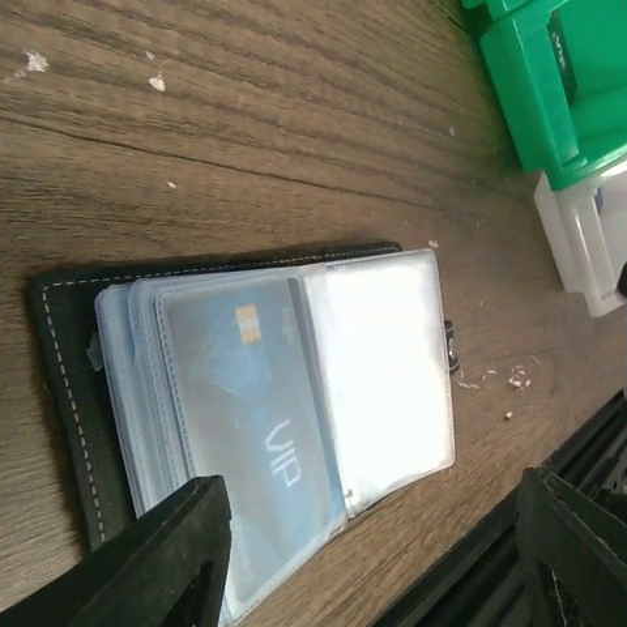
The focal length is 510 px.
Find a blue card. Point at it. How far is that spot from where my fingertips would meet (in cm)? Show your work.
Where the fingertips would meet: at (374, 504), depth ≈ 9.5 cm
Blue card: at (255, 418), depth ≈ 15.2 cm
Forward = object depth − fingertip depth = 15.2 − 9.5 = 5.7 cm
Right of the fingertips ≈ -3.5 cm
Down from the fingertips ≈ -0.5 cm
Straight-line distance = √(forward² + right² + down²) = √(5.7² + (-3.5)² + (-0.5)²) = 6.7 cm
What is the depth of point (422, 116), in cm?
27.6
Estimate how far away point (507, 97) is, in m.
0.348
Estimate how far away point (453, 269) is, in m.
0.290
